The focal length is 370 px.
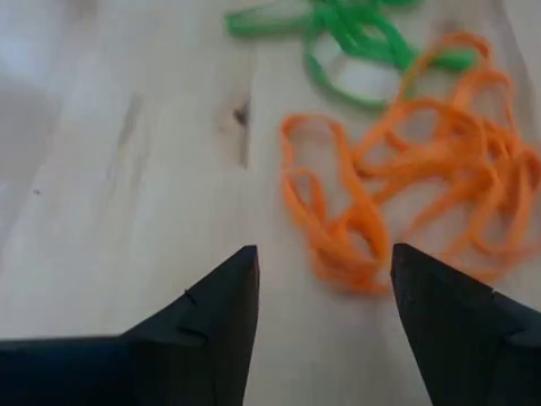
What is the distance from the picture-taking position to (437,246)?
0.13 metres

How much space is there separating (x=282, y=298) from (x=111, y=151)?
98mm

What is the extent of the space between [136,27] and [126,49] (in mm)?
16

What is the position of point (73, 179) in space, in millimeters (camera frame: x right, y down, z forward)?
(-81, -10, 158)

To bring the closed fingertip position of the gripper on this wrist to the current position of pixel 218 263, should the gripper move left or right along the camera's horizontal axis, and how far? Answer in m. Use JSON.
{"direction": "left", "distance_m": 0.038}

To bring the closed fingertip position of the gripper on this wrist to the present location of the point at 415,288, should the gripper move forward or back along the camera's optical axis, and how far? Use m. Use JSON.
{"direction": "back", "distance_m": 0.020}

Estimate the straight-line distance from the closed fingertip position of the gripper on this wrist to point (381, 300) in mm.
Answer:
31

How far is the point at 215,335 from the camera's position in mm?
64

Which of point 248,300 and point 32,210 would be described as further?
point 32,210

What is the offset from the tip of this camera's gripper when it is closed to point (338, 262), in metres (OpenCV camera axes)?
(0.006, 0.003, 0.021)

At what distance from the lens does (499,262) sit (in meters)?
0.13

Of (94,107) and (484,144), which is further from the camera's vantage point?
(94,107)

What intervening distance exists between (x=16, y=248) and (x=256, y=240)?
0.09 meters

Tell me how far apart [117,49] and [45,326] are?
134 mm

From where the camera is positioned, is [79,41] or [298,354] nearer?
[298,354]

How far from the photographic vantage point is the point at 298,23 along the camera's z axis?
188mm

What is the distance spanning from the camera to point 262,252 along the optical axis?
137 mm

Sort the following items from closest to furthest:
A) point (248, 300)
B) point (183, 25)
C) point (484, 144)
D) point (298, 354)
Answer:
point (248, 300)
point (298, 354)
point (484, 144)
point (183, 25)

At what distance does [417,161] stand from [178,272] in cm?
10.1

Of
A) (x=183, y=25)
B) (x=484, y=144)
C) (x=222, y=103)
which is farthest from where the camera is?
(x=183, y=25)

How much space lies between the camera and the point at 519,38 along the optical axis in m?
0.17

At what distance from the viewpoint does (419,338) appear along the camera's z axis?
8.6 centimetres

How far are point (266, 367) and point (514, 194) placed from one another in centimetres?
11.3

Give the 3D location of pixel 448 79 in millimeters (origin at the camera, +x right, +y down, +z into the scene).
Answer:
(84, -58, 165)

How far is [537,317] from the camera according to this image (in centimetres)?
6.3

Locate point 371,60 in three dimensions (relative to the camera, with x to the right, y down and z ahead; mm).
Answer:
(49, -69, 174)

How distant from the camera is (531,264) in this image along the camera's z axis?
12.7 centimetres
